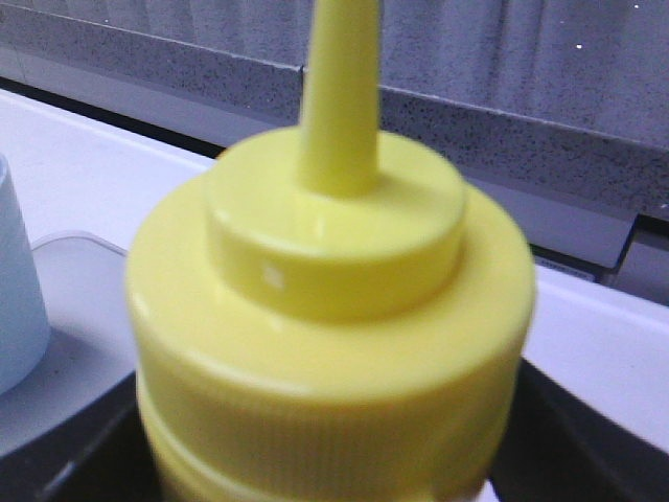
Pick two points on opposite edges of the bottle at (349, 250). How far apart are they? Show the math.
Real size ≈ 5.7 cm
Opposite edges: (131, 250), (528, 250)
Size in the image = 528 − 131 = 397 px
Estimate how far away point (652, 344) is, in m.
0.285
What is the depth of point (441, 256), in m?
0.066
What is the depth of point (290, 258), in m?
0.059
